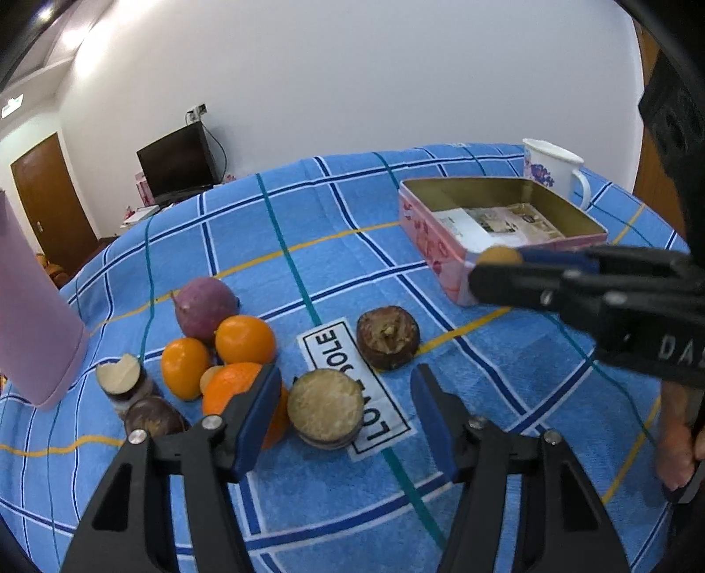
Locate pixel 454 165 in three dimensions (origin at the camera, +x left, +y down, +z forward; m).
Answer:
(-0.155, -0.192, 0.324)

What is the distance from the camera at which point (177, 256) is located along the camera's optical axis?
9.99 inches

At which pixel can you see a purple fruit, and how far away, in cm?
[204,304], 16.3 cm

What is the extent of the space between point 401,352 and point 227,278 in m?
0.18

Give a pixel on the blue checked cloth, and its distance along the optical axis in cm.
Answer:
(309, 247), 26.7 cm

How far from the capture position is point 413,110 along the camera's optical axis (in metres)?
0.98

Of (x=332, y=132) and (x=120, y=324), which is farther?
(x=332, y=132)

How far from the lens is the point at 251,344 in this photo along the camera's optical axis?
0.16 meters

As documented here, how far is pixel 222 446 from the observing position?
67mm

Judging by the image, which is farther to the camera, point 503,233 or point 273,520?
point 503,233

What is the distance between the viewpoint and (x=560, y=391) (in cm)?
12.3

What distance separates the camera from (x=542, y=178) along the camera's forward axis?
0.26 m

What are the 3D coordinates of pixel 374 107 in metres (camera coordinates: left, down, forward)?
(-0.138, -0.911, 1.019)

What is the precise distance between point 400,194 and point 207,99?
169.7 cm

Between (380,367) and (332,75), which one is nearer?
(380,367)

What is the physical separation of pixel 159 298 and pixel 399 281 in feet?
0.80

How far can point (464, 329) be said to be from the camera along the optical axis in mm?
173

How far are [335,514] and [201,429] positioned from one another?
0.08 meters

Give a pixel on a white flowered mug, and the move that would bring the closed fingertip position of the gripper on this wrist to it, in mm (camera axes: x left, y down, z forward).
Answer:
(551, 172), offset (-271, -204, 115)

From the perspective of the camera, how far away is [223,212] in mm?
274

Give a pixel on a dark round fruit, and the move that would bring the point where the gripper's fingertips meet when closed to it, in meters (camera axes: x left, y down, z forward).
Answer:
(388, 337), offset (-0.025, -0.014, 0.023)
